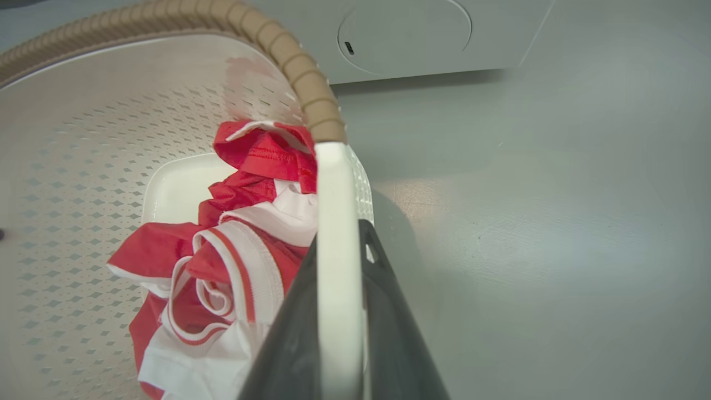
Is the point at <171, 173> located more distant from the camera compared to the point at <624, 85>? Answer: yes
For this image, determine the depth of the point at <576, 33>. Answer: ~20.0 cm
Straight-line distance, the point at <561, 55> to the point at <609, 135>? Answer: ~7.2 cm
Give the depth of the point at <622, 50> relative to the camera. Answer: ~19.0 cm
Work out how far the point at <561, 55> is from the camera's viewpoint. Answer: ~20.4 cm
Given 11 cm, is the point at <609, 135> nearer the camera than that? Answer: no
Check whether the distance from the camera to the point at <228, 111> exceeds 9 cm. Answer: yes
